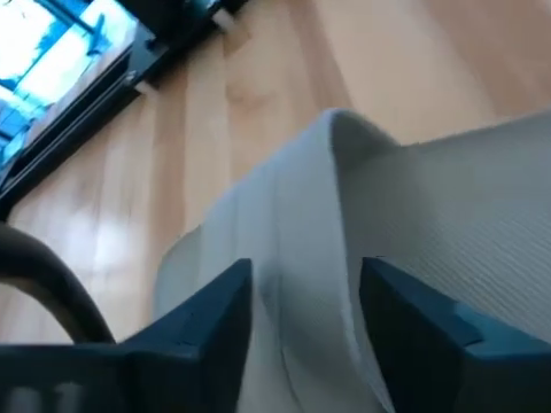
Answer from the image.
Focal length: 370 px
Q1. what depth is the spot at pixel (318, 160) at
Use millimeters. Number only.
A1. 107

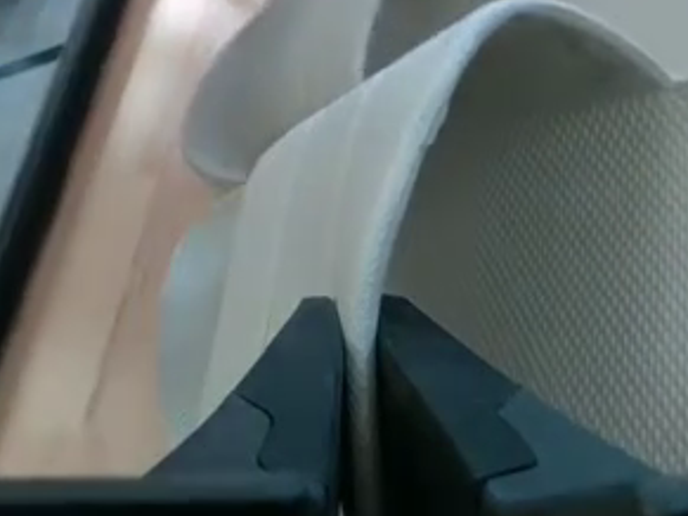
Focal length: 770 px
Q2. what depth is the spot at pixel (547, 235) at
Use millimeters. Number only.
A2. 126

